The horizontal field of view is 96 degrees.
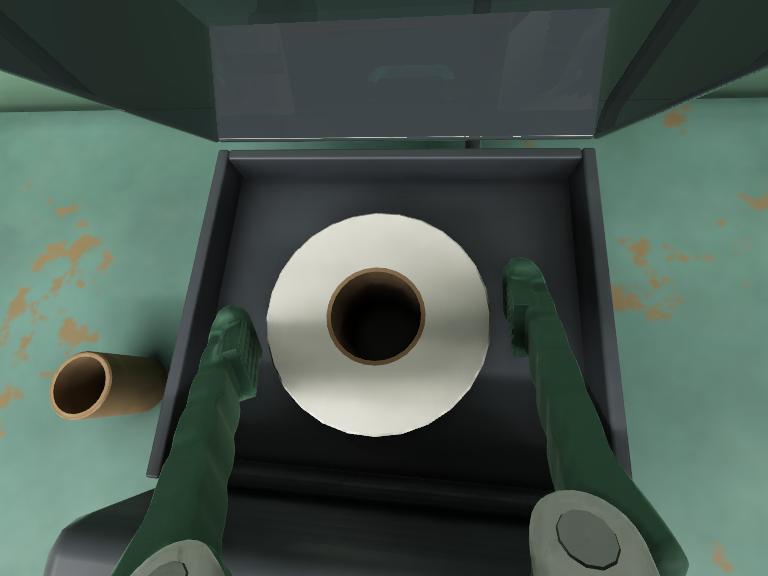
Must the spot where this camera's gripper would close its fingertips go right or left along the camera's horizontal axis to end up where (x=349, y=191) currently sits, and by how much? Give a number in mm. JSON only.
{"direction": "left", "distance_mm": 20}

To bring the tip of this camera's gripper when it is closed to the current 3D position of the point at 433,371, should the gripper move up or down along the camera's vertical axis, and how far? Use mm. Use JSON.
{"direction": "down", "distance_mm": 24}

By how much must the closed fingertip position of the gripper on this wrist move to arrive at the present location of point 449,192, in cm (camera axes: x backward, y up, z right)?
(-5.5, 7.5, 4.7)

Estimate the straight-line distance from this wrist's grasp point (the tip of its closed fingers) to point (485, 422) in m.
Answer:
0.088

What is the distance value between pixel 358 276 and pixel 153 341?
260 millimetres

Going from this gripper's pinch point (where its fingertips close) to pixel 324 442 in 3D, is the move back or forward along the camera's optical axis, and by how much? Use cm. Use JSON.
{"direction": "forward", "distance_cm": 2.0}

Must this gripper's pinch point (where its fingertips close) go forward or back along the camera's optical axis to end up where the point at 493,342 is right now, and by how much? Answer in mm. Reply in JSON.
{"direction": "forward", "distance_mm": 26}

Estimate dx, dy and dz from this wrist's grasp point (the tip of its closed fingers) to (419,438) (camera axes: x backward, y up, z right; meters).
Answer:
(-0.016, -0.073, 0.023)

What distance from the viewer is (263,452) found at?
0.198m

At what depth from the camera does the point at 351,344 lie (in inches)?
7.56

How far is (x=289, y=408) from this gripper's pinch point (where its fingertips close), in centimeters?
8.4

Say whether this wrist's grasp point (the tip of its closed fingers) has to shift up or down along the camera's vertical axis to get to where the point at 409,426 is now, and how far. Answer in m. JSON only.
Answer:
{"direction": "down", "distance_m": 0.045}

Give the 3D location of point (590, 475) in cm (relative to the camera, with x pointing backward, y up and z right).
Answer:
(-7.1, -3.8, 4.2)

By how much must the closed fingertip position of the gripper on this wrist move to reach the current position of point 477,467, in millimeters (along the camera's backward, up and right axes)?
(-9, -86, 54)

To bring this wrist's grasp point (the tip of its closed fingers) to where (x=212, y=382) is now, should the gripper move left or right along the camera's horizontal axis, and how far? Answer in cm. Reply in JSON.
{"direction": "left", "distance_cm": 5.8}

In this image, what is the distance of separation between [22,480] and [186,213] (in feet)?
0.878

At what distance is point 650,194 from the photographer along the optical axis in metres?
0.310

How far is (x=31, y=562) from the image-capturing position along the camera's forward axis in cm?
27.6

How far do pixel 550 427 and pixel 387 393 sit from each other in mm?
69

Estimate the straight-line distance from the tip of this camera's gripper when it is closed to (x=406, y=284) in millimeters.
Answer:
26
